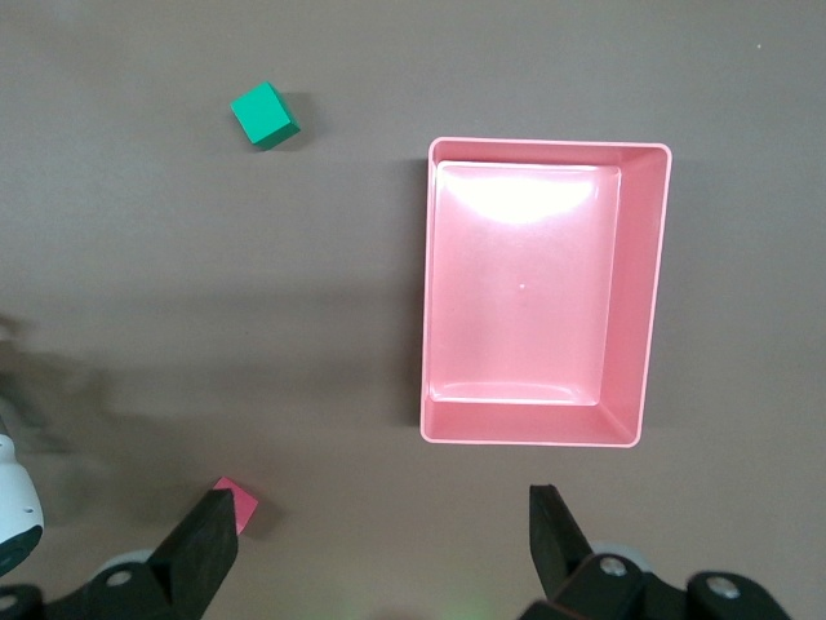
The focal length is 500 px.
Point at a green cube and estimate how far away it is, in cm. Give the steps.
Position in the image: (262, 113)
Edges: (244, 130), (285, 104)
Apparent size = √((285 − 244)² + (130 − 104)²) = 49 px
Real size ≈ 5.4 cm
Distance = focal length × real size ÷ apparent size = 500 × 5.4 ÷ 49 = 55.1 cm
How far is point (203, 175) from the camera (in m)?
0.595
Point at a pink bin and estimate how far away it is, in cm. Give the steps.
Position in the image: (546, 229)
Edges: (426, 289), (654, 296)
Apparent size = √((654 − 426)² + (296 − 289)²) = 228 px
Real size ≈ 25.2 cm
Distance = focal length × real size ÷ apparent size = 500 × 25.2 ÷ 228 = 55.3 cm
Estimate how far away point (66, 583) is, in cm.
70.3
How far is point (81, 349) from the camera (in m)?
0.638
